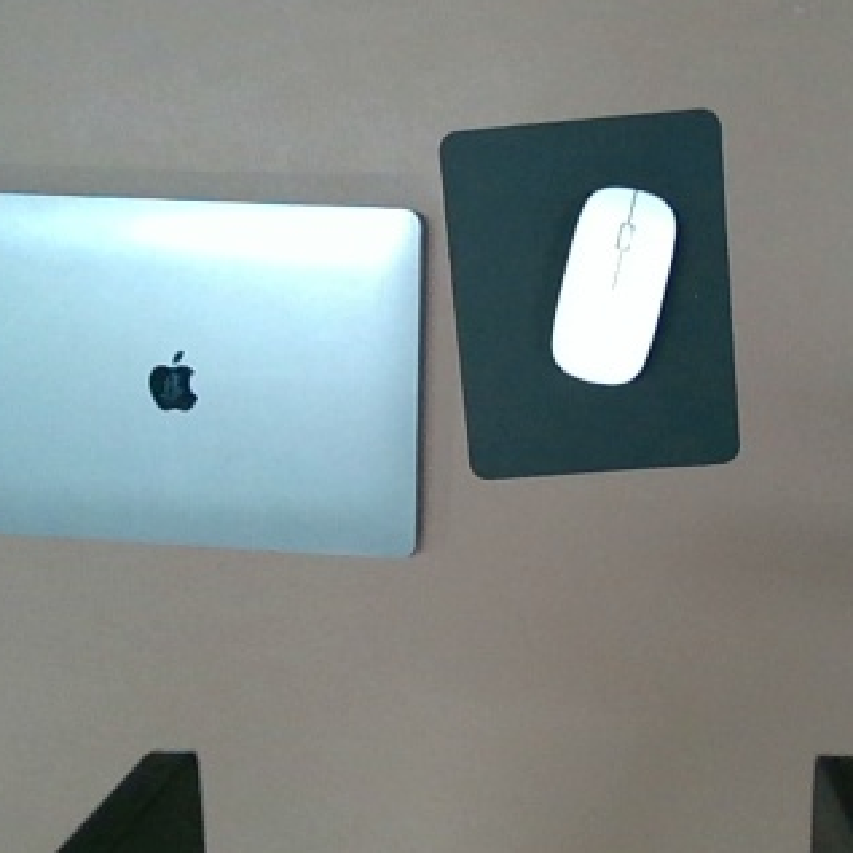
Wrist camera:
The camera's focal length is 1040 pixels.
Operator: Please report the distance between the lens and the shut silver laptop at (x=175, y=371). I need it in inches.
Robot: It's about 24.8 inches away.
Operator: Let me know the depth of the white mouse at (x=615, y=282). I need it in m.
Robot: The camera is 0.594 metres from the white mouse at (x=615, y=282).
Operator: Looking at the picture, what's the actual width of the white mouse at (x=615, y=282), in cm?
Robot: 6.0 centimetres, roughly.
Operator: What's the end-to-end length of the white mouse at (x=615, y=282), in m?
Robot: around 0.113 metres
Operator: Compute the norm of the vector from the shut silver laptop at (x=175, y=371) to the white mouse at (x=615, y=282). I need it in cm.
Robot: It comes to 27.3 centimetres.
